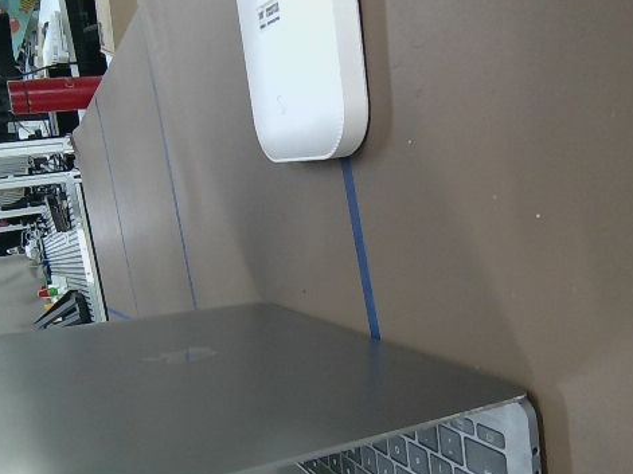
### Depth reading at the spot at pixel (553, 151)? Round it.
0.23 m

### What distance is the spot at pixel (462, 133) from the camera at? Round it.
0.27 m

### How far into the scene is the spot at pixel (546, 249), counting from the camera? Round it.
0.24 m

